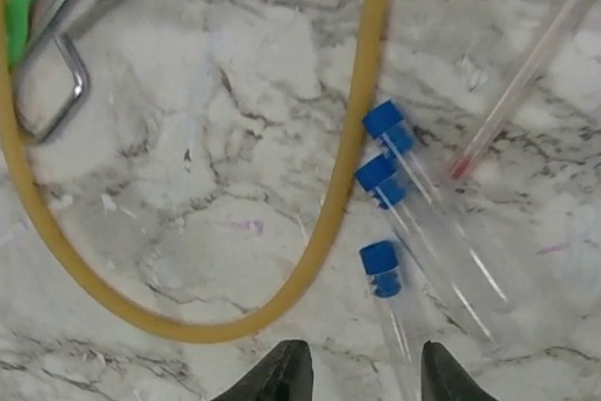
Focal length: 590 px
In this image, how far are the gripper's fingertips from the blue cap at [383, 122]? About 87 millimeters.
In this image, how far are the gripper's fingertips from the amber rubber tube? About 134 millimeters.
